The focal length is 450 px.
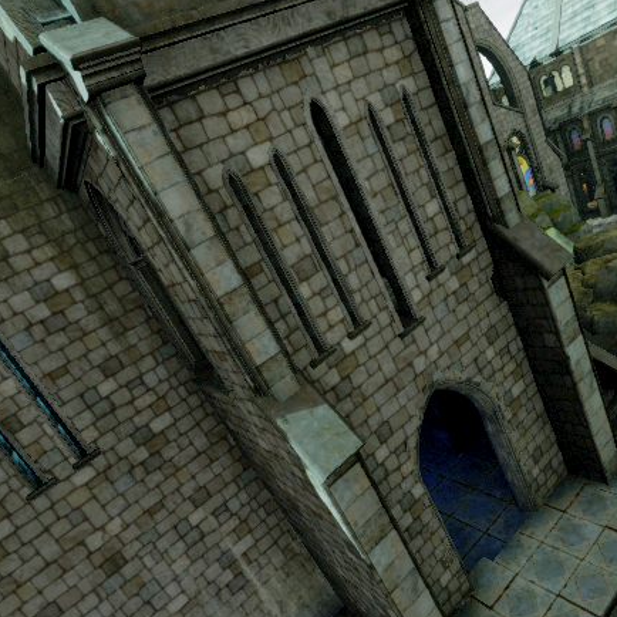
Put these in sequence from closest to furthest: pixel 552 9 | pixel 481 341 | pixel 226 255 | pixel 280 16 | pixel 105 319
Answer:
pixel 226 255 → pixel 280 16 → pixel 105 319 → pixel 481 341 → pixel 552 9

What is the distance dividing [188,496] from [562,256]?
995 cm

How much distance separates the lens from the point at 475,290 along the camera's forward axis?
412 inches

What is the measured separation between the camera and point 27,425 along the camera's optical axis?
8.88m

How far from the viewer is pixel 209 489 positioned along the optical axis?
10385mm

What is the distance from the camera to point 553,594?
9.41m

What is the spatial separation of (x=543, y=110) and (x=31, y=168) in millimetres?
45921

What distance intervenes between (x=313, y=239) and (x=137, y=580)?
8.21 metres

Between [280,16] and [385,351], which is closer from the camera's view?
[280,16]

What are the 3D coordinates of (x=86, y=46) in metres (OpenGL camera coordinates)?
(-2.69, 3.13, -5.83)

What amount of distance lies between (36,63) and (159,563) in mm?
9492

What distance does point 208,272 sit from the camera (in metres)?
6.82

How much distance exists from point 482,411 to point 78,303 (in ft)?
31.1

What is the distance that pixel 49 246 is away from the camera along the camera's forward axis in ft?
30.4

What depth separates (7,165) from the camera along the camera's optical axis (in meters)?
8.98

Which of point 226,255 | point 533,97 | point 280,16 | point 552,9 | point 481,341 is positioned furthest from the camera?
point 552,9

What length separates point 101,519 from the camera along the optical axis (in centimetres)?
932

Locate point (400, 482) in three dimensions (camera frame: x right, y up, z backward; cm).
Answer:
(192, -368, -922)

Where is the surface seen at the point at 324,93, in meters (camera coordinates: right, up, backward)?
(0.29, 3.81, -8.57)

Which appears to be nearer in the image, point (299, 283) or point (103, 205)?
point (299, 283)

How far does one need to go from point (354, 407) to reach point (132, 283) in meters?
5.56

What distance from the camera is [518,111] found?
35596mm

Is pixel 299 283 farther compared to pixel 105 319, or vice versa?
pixel 105 319
